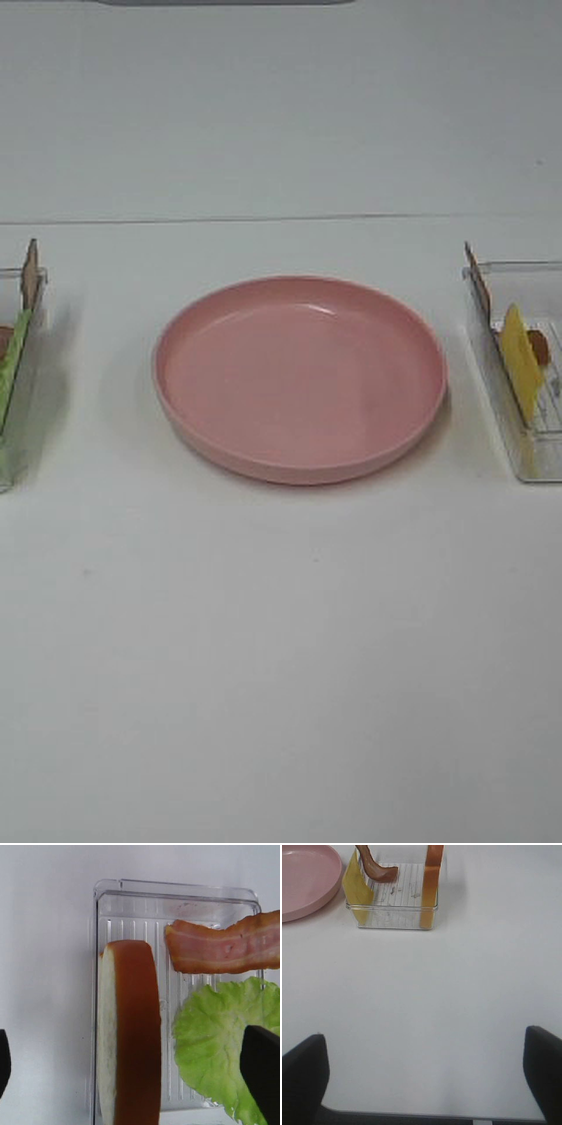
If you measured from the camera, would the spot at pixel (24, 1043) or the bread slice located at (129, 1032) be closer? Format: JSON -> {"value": "bread slice located at (129, 1032)"}
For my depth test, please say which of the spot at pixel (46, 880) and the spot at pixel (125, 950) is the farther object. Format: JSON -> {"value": "spot at pixel (46, 880)"}
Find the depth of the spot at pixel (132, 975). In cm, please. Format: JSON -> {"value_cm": 12.5}
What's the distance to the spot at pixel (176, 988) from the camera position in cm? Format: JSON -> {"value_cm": 26.8}
